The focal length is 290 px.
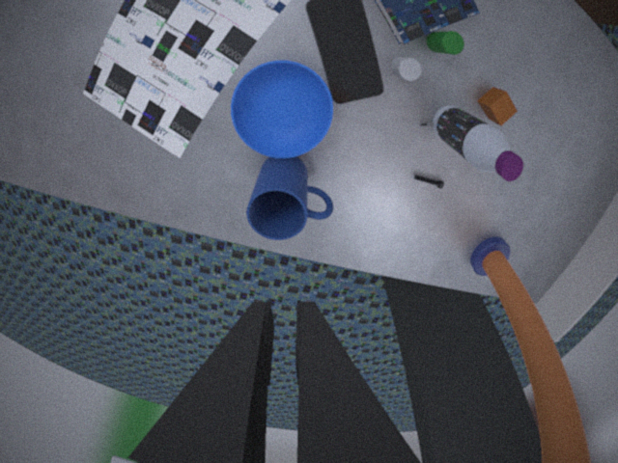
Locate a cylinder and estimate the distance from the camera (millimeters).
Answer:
[406, 68], 303 millimeters

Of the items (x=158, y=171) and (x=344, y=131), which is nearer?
(x=344, y=131)

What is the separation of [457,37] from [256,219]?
33.7 cm

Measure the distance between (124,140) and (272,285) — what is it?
5.044 feet

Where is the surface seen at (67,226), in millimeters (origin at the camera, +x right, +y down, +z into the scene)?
(-1694, -37, 1569)

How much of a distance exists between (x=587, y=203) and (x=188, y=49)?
81.6 centimetres

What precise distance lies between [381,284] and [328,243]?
4.715 feet

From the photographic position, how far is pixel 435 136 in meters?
0.392

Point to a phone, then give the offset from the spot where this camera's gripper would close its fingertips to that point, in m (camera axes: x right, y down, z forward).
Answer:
(346, 49), offset (0.056, -0.259, 0.212)

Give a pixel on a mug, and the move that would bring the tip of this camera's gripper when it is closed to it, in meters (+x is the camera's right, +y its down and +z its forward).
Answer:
(281, 206), offset (-0.031, -0.066, 0.313)

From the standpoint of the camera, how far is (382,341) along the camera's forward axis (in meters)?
2.238

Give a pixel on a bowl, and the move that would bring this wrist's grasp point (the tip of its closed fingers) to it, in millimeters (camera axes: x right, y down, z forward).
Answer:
[281, 109], offset (-28, -194, 263)

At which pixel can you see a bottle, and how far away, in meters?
(477, 143), 0.274 meters

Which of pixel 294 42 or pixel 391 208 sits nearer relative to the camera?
pixel 294 42

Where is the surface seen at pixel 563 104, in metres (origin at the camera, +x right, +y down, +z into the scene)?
(0.437, -0.218, 0.336)

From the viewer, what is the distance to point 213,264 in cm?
174.2

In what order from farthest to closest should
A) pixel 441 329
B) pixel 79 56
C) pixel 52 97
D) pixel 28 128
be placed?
pixel 441 329
pixel 28 128
pixel 52 97
pixel 79 56

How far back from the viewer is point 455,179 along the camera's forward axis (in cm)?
43.2

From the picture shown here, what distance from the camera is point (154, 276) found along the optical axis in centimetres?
181.5

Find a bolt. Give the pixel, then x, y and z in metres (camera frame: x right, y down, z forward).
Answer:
[430,180], at (0.188, -0.078, 0.424)

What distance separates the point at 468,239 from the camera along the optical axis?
50.2 cm

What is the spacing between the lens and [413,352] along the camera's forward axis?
3.572 ft

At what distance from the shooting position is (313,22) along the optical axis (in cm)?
29.8
